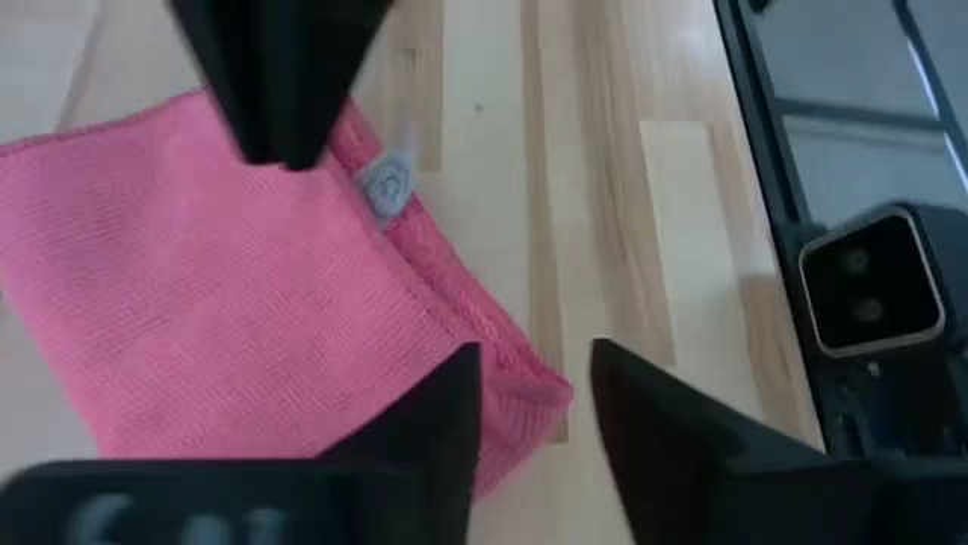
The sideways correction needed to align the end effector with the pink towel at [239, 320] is 8.3 cm to the left.
